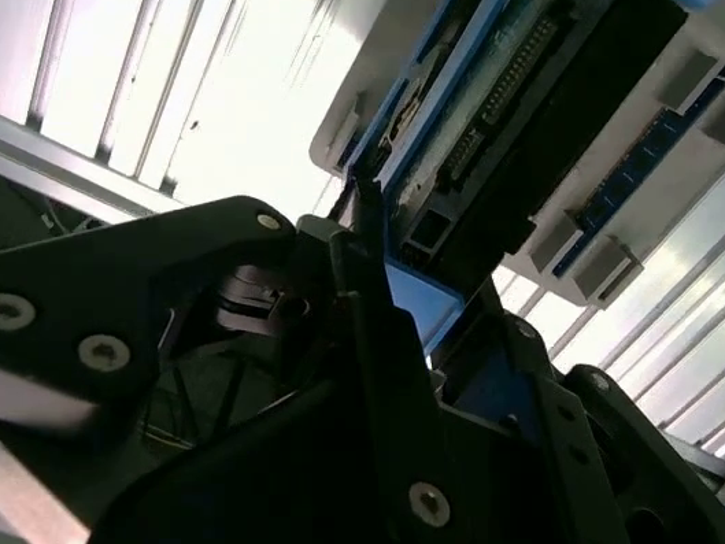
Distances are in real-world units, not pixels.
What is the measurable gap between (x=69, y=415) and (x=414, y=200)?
0.268 feet

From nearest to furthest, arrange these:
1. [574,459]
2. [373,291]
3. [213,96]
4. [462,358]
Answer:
[574,459]
[373,291]
[462,358]
[213,96]

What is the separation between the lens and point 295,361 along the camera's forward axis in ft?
0.347

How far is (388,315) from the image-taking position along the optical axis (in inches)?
3.71

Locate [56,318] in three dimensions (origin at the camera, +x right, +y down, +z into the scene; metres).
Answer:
(-0.038, 0.006, 0.068)

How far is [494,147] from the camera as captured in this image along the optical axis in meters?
0.107

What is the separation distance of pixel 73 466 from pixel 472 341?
0.295 feet

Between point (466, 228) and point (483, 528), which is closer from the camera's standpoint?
point (483, 528)

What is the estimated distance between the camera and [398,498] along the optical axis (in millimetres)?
62

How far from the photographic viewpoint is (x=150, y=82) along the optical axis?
0.301 m

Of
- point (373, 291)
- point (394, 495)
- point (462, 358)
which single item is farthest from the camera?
point (462, 358)

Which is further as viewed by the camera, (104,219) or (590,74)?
(104,219)

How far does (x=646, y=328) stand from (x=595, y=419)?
301 mm

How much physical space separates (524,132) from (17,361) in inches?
3.50

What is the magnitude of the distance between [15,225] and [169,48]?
1.192m

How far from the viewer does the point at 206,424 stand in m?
1.486

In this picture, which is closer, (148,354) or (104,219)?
(148,354)

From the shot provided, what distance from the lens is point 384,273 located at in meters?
0.110

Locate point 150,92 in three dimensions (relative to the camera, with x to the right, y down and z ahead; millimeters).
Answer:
(-118, -100, 304)

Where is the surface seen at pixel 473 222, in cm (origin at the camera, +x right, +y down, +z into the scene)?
(2.3, -1.0, 11.3)

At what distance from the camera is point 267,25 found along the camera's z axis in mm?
284

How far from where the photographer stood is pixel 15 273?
0.233 ft

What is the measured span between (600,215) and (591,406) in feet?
0.712
